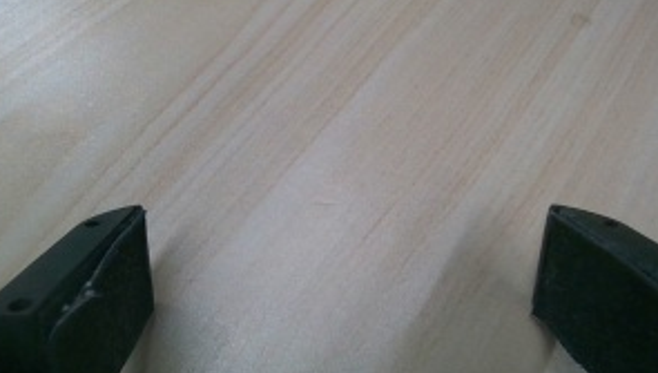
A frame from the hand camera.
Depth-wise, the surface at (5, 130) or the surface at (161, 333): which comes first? the surface at (161, 333)
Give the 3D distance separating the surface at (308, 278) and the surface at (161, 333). 3.3 cm
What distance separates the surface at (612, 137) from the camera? 13.1 cm
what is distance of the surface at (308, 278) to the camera 10.7 cm
